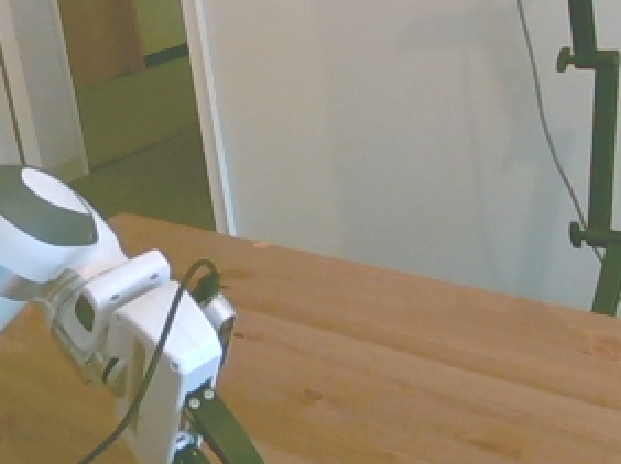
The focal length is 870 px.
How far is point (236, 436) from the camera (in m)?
0.576
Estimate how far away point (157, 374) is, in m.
0.593
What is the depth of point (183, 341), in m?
0.565
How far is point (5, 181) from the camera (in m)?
0.612
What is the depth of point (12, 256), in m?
0.599
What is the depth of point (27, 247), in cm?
60.1
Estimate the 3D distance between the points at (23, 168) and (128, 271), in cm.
10.9
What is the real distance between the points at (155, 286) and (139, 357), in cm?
5.7
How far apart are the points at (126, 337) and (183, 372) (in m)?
0.066
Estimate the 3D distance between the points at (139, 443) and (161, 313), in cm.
16.6
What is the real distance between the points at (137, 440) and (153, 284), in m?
0.163
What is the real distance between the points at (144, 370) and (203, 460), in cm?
9.4
